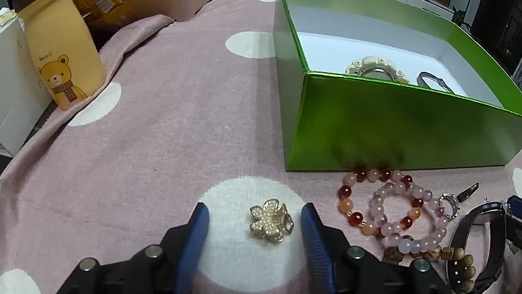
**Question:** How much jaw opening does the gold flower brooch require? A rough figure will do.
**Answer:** Approximately 1 inch.

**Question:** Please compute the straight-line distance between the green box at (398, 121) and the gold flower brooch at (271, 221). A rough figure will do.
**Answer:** Roughly 3 inches.

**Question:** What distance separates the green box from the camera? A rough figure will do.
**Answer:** That's 4 inches.

